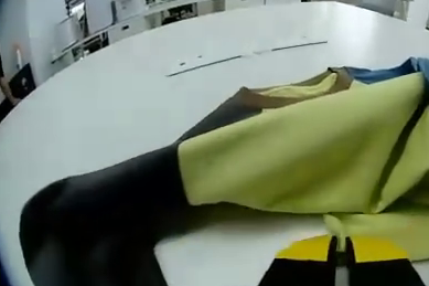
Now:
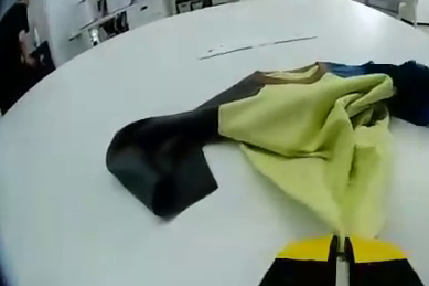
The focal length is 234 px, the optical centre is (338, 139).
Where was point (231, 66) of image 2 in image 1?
[212, 84]
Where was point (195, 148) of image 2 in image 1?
[150, 256]
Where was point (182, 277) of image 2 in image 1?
out of view
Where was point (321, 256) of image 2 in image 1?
on the gripper
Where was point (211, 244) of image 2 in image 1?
out of view
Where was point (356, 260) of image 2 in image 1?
on the gripper
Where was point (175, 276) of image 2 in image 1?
out of view
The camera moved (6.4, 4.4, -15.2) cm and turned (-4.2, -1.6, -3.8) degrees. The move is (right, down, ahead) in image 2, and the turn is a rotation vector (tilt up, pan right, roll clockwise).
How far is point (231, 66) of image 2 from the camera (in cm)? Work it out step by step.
In image 1: (212, 84)
Lens distortion: too large to triangulate
Estimated depth ≈ 41.1 cm
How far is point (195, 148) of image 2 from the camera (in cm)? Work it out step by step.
In image 1: (150, 256)
Lens distortion: too large to triangulate
Estimated depth ≈ 25.2 cm
